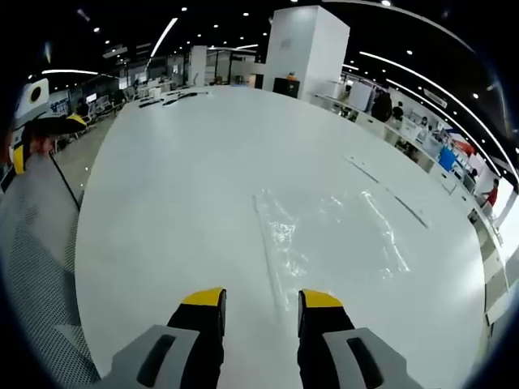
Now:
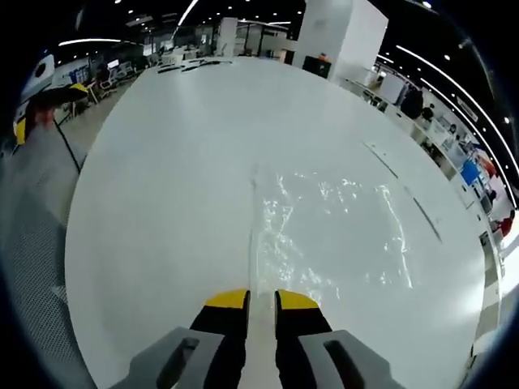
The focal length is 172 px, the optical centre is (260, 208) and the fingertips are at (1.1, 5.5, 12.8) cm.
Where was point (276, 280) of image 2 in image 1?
[296, 290]
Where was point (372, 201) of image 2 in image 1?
[360, 207]
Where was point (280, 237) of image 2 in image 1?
[290, 253]
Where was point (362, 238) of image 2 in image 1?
[358, 240]
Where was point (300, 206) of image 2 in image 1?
[300, 222]
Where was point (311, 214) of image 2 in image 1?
[312, 228]
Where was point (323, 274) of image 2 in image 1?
[333, 277]
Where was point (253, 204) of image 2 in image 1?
[259, 228]
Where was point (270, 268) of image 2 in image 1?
[288, 280]
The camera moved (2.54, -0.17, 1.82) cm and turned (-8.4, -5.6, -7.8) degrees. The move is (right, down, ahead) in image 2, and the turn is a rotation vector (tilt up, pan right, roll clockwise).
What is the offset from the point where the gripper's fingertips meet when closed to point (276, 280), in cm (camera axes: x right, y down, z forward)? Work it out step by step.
Match in image 1: (296, 290)
Lens distortion: small
Without the rotation = (296, 290) rotated by (8.4, 5.6, 7.8) degrees = (302, 267)
Parallax in x = 302 - 276 = 26 px
Pixels from centre = 302 - 260 = 42 px
Depth = (focal length * move right - pixels from centre * move ahead) / parallax = (172 * 2.54 - 42 * 1.82) / 26 = (436.88 - 76.44) / 26 = 360.44 / 26 = 13.9 cm
Right of the camera ~ 1.4 cm
Down from the camera ~ 6.2 cm
From the fingertips = (right, down, depth) - fingertips = (1.4, 6.2, 13.9) - (1.1, 5.5, 12.8) = (0.3, 0.7, 1.1) cm
Between the fingers? maybe
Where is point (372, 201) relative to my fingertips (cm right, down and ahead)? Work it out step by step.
Match in image 1: (360, 207)
Lens distortion: too large to triangulate
Depth by eye ~ 21.3 cm
Right of the camera ~ 16.5 cm
Down from the camera ~ -1.1 cm
From the fingertips = (right, down, depth) - fingertips = (16.5, -1.1, 21.3) - (1.1, 5.5, 12.8) = (15.4, -6.6, 8.5) cm
Between the fingers? no
